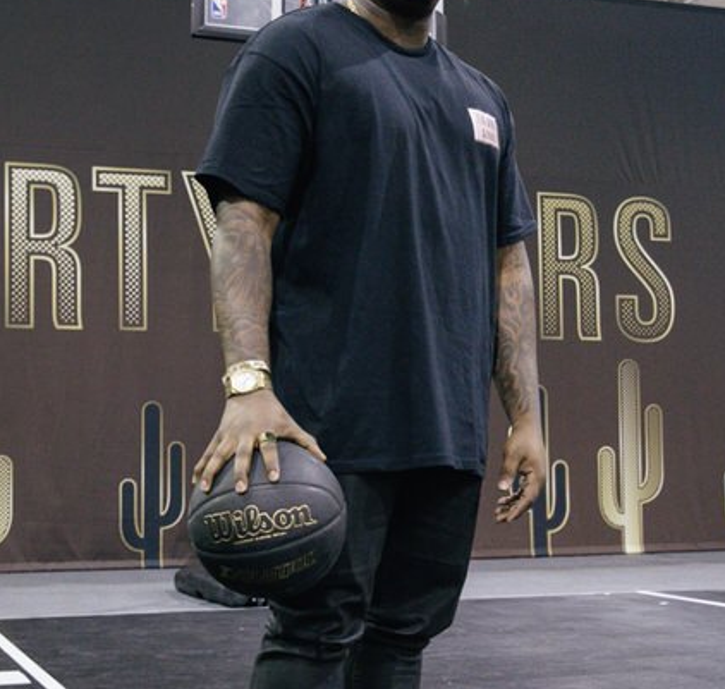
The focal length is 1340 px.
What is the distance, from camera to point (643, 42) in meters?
7.35

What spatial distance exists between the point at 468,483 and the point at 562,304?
5461 millimetres

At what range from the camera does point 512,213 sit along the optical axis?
5.89 ft

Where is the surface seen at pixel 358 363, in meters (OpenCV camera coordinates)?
(-0.01, 0.02, 1.54)

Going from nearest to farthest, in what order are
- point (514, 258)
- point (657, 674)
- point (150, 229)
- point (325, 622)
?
point (325, 622) → point (514, 258) → point (657, 674) → point (150, 229)

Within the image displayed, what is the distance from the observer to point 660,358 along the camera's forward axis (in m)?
7.17

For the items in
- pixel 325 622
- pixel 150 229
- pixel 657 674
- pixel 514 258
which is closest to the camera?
pixel 325 622

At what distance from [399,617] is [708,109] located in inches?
248

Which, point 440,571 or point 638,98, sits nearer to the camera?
point 440,571

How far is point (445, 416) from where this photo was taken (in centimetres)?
157

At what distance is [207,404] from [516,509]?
15.6 ft

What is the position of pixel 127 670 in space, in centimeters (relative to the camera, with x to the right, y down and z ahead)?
(-60, 84, 340)

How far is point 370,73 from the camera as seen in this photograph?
1590 mm

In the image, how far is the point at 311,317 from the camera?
157cm

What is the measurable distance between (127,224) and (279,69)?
496 cm

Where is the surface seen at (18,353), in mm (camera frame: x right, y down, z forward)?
(-1594, 40, 6167)

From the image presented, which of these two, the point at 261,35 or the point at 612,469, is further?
the point at 612,469

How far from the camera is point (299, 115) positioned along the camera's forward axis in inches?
61.1

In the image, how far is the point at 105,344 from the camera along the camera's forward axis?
630 cm

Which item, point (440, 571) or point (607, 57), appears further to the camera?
point (607, 57)

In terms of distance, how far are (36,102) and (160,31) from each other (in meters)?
0.70

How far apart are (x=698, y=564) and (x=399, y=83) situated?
17.3ft

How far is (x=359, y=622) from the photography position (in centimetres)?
153
